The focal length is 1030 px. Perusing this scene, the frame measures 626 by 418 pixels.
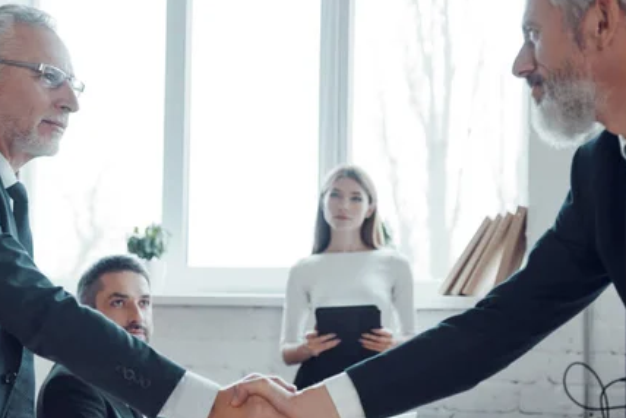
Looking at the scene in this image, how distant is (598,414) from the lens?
3.69 metres

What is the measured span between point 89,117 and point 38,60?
2941 millimetres

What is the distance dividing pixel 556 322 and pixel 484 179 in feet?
7.57

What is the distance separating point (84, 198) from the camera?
4940 mm

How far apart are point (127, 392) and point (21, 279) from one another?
0.28 m

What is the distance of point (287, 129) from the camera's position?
4.56 meters

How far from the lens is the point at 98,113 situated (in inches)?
195

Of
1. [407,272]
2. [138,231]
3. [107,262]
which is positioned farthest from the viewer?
[138,231]

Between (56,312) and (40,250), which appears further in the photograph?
(40,250)

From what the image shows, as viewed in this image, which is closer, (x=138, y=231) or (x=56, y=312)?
(x=56, y=312)

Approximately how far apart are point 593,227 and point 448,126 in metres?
2.56

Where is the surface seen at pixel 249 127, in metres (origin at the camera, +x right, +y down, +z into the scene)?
(-0.29, -0.37, 4.65)

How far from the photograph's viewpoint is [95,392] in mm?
2382

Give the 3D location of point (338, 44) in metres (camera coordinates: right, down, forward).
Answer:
(0.11, -0.71, 4.46)

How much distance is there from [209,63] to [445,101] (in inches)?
44.7

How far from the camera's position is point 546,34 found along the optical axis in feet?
5.95

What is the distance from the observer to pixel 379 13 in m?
4.46

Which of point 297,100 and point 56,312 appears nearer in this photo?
point 56,312

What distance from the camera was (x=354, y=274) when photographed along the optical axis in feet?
12.2

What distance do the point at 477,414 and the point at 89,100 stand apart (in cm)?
241

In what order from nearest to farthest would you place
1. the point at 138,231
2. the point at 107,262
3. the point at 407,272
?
1. the point at 107,262
2. the point at 407,272
3. the point at 138,231

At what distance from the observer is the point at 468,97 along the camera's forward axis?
4286 millimetres

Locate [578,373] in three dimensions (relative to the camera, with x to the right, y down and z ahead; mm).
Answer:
(945, 586, 3708)
